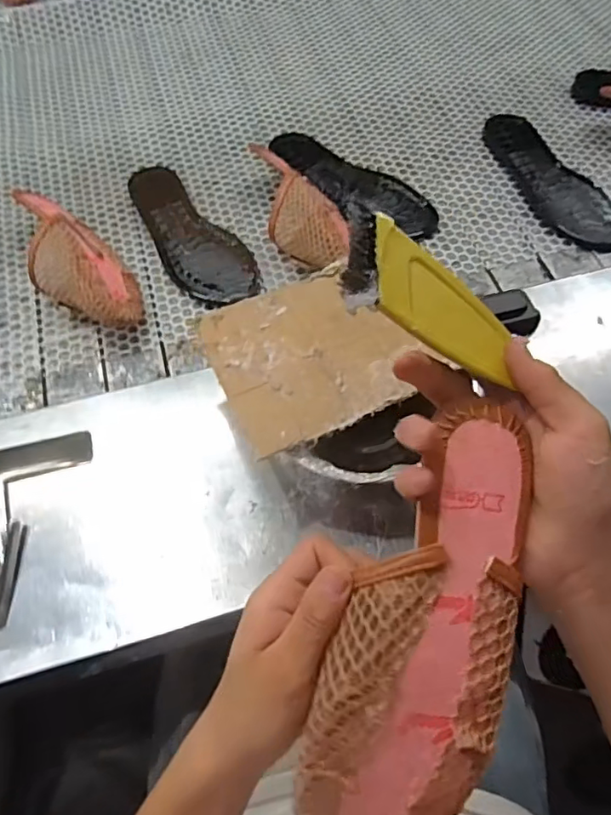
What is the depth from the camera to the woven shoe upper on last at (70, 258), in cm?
64.0
